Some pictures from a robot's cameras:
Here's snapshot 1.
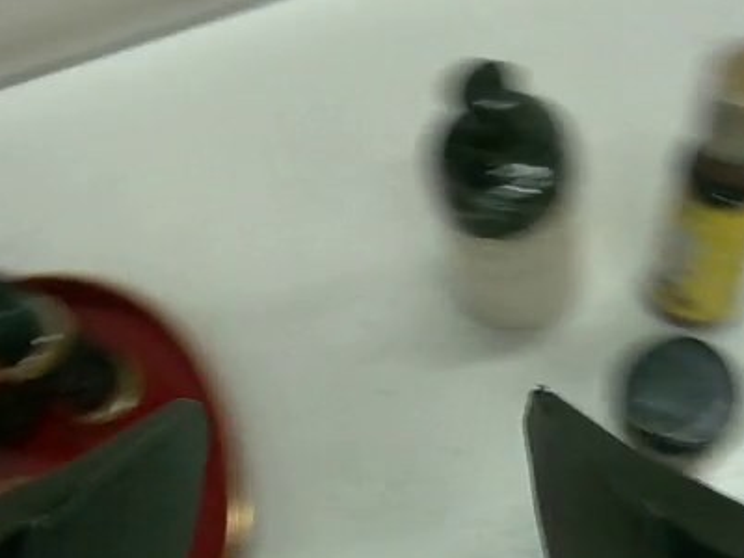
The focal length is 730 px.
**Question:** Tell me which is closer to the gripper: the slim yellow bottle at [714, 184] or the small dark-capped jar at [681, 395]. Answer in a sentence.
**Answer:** Of the small dark-capped jar at [681, 395] and the slim yellow bottle at [714, 184], the fingertips are closer to the small dark-capped jar.

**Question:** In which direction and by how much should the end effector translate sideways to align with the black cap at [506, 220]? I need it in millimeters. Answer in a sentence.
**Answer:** The horizontal offset in the image from the tool tip to the black cap at [506, 220] is 52 mm to the right.

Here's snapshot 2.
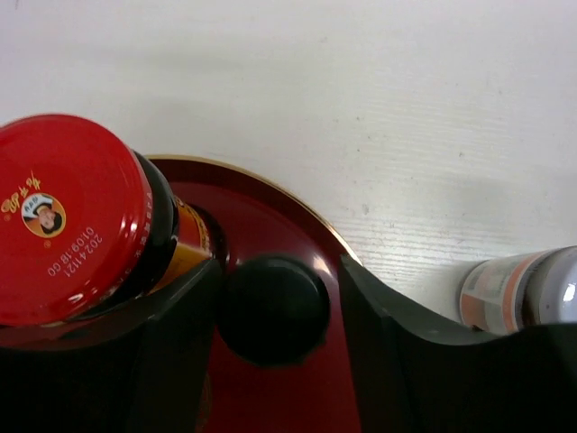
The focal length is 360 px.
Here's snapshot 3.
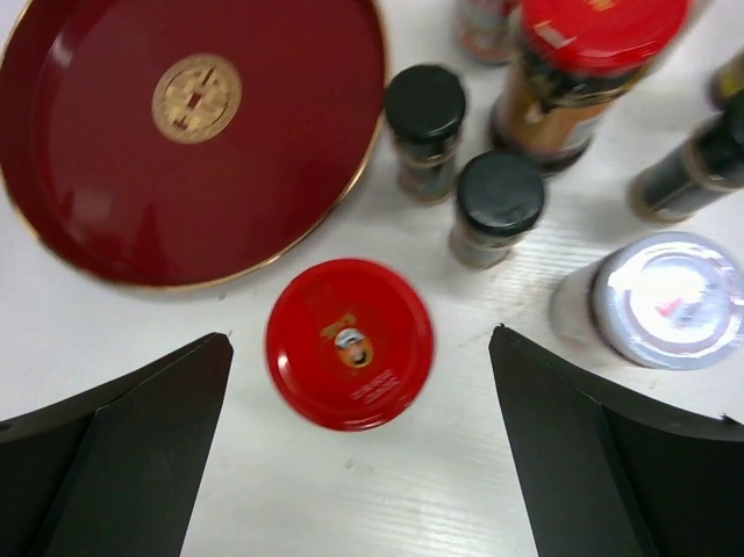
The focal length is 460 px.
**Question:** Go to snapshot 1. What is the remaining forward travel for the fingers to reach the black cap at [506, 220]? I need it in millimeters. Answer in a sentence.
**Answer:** The black cap at [506, 220] lies ahead of the gripper tips, along the gripper axis, by 130 mm.

